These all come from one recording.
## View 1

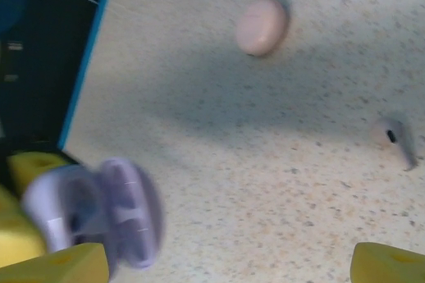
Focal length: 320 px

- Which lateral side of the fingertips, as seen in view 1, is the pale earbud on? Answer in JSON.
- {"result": "right"}
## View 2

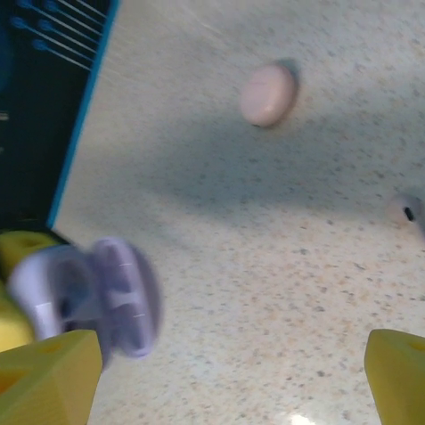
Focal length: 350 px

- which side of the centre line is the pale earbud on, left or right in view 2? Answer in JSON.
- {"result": "right"}
